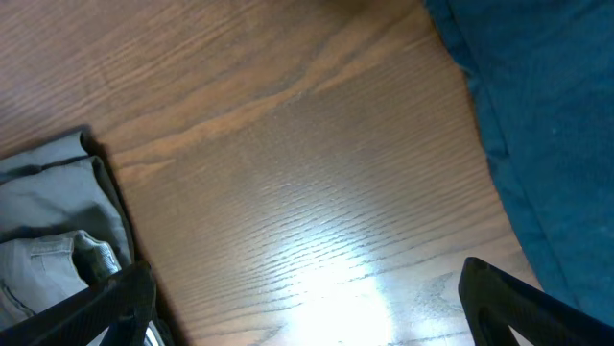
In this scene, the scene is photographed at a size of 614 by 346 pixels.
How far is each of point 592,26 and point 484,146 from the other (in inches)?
3.83

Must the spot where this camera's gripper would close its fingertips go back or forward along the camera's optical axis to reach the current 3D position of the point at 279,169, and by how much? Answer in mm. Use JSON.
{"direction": "forward", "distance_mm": 173}

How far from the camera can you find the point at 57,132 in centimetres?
29.9

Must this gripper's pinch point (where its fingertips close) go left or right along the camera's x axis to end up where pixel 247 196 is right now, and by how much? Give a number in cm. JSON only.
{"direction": "left", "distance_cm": 5.1}

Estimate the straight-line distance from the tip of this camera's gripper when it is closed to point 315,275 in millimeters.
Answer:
192

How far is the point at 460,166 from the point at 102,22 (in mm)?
329

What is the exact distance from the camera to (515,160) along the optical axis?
0.230m

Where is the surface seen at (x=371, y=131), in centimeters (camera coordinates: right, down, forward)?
(5.4, -3.2, 25.0)

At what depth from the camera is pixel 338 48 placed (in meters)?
0.245

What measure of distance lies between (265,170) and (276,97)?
0.063 m

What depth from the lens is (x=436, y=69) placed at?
0.236m

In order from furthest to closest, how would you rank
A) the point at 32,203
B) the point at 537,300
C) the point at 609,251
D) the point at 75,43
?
the point at 32,203
the point at 75,43
the point at 609,251
the point at 537,300

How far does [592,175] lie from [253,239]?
265 mm

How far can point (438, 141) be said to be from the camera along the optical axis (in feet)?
0.798

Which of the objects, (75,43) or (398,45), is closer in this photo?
(398,45)

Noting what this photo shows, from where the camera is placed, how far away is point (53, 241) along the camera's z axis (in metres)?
0.303

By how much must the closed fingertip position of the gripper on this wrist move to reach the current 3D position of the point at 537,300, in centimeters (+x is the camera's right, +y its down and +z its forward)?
(5.1, -0.7, -2.8)

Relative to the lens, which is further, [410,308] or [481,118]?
[410,308]

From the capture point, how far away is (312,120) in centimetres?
25.7

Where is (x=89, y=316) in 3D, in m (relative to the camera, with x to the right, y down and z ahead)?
(-0.049, 0.033, 0.071)

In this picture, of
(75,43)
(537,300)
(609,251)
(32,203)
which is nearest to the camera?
(537,300)

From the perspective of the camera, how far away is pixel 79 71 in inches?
11.19

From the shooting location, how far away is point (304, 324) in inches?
11.29

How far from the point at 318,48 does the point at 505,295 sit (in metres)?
0.219

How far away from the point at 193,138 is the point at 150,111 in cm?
4.8

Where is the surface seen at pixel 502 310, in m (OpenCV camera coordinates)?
(0.046, 0.033, 0.072)
